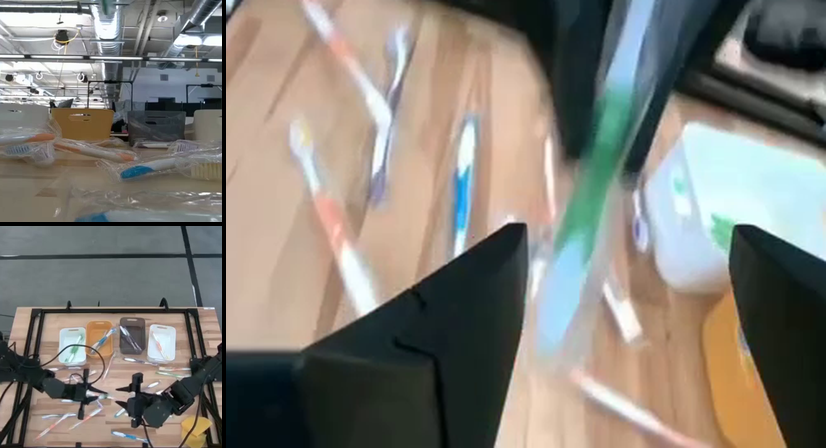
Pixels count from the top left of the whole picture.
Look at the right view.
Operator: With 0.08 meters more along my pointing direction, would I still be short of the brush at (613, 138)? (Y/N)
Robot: N.
